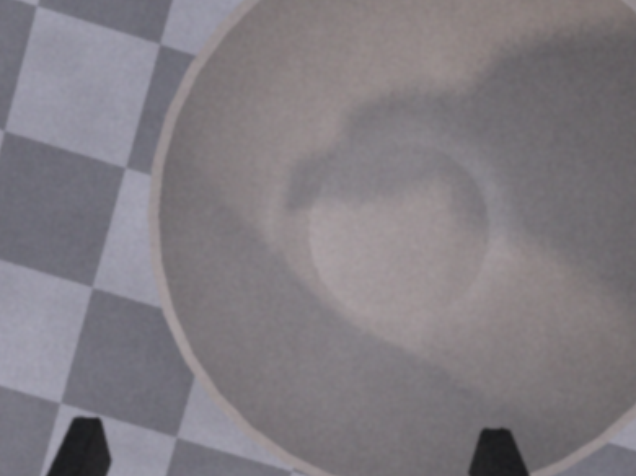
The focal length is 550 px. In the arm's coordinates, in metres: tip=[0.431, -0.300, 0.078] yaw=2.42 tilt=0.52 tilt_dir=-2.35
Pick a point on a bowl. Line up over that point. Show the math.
Bowl: pixel (436, 207)
Going straight down, the gripper lands at: (284, 374)
Offset right in the picture ≈ 0.054 m
Offset up in the picture ≈ 0.058 m
Picture right, in the arm's axes = (cos(yaw), sin(yaw)) = (cos(2.42), sin(2.42)) = (-0.751, 0.661)
Picture up, in the arm's axes = (-sin(yaw), cos(yaw)) = (-0.661, -0.751)
Move = offset right * picture right + offset up * picture up = 0.054 * (-0.751, 0.661) + 0.058 * (-0.661, -0.751) = (-0.079, -0.008) m
New position = tip + move = (0.431, -0.300) + (-0.079, -0.008) = (0.352, -0.308) m
Length of the move = sqrt((-0.079)^2 + (-0.008)^2) = 0.079 m
Lined up before moving (within 0.02 m)? 0.079 >= 0.02, so no
